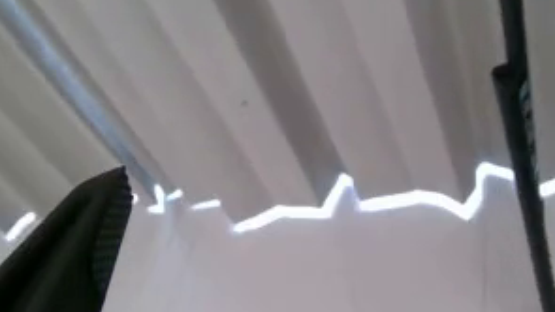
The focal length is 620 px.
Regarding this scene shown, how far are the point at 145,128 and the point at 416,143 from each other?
0.636 metres

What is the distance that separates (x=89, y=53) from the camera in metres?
1.354

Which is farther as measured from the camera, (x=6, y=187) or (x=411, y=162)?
(x=6, y=187)

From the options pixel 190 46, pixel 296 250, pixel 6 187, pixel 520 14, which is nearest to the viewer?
pixel 520 14

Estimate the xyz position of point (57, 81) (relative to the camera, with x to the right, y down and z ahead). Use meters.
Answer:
(-0.533, -0.178, 1.528)

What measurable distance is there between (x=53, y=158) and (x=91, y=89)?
0.347 meters

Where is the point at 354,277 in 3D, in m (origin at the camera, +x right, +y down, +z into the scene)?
(0.178, 0.281, 1.390)

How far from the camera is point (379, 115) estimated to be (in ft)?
4.283

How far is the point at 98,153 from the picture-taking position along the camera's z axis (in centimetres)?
169.9

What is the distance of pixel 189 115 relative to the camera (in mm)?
1393

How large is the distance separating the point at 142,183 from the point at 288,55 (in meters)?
0.690

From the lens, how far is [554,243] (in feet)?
4.046

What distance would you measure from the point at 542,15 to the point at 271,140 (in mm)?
612

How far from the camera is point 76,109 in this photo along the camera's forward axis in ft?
5.210

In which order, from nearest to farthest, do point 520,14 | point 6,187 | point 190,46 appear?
1. point 520,14
2. point 190,46
3. point 6,187

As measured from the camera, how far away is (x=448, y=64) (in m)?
1.205

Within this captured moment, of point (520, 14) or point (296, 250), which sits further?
point (296, 250)

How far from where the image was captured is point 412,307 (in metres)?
1.287

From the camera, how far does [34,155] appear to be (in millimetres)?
1738

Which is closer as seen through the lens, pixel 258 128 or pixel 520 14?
pixel 520 14

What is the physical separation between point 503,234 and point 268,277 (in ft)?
1.842

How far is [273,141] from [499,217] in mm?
531

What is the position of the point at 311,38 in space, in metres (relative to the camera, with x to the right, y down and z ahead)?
(0.066, -0.223, 1.187)
